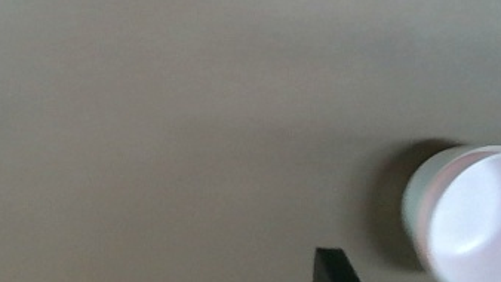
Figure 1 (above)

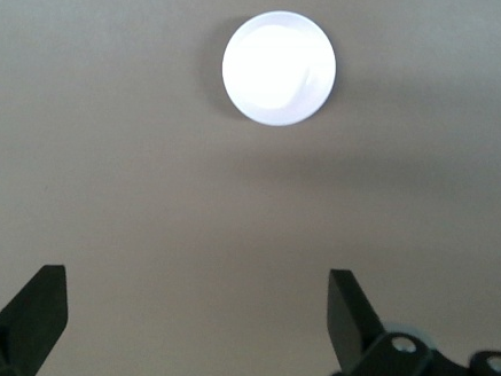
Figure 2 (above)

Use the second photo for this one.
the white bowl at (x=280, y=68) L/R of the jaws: right
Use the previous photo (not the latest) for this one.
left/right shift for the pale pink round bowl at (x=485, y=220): right by 26.5 cm
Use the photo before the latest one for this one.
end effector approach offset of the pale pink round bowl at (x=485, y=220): 30.8 cm
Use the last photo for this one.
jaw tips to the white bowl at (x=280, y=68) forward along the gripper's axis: 35.4 cm
